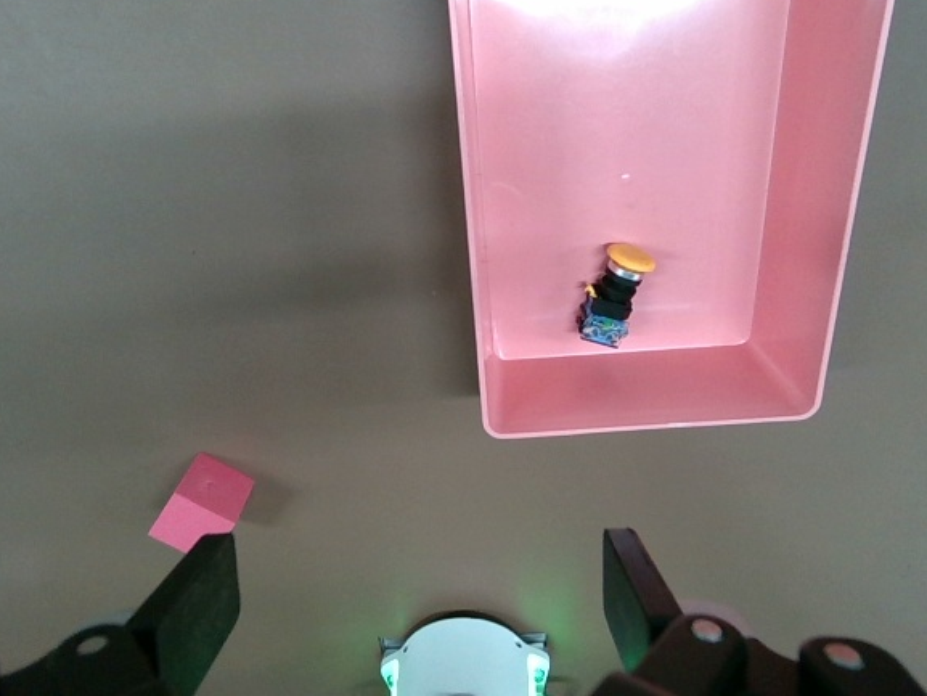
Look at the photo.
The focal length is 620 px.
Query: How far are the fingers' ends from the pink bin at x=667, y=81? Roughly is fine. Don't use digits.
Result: Forty centimetres
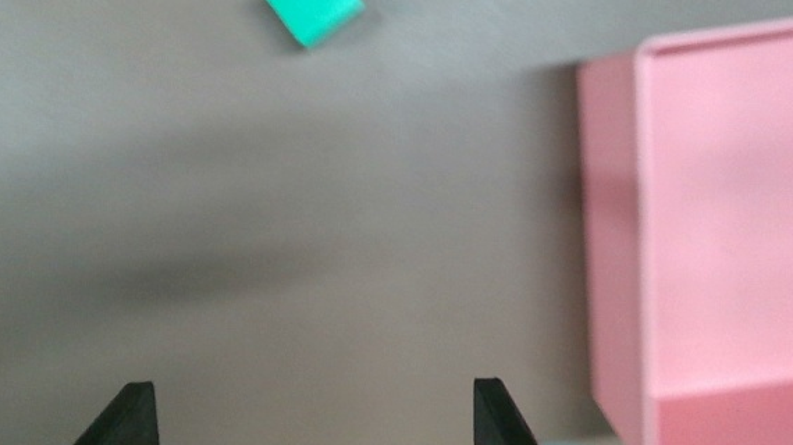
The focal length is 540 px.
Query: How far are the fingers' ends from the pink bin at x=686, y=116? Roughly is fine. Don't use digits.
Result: Forty centimetres
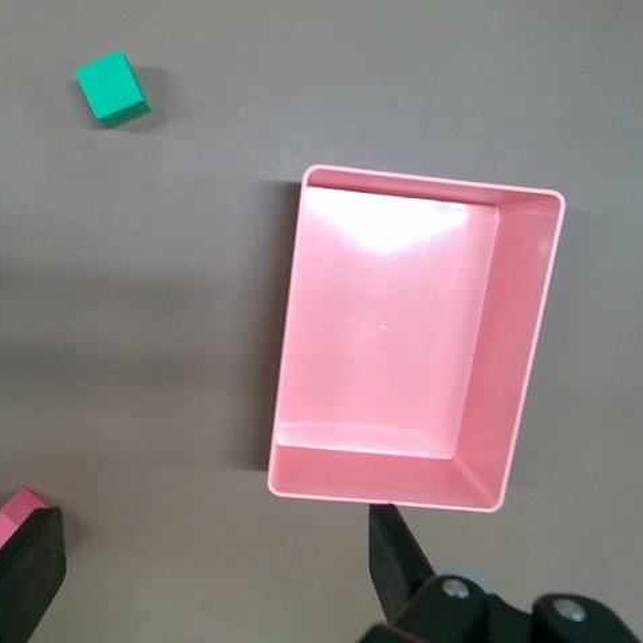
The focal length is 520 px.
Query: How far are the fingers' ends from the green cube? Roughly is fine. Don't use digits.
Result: Forty-four centimetres
